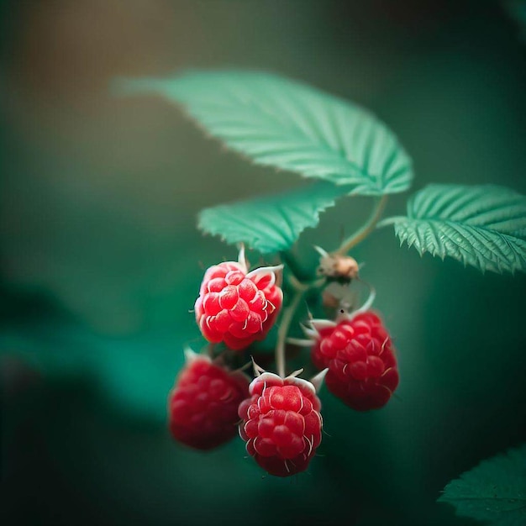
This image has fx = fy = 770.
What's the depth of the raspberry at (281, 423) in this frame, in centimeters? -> 14cm
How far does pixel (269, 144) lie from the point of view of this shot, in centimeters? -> 18cm
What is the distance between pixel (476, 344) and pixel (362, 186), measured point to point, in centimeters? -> 5cm
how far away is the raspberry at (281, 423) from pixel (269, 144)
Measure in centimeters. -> 7cm
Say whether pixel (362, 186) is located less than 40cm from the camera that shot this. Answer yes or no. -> Yes
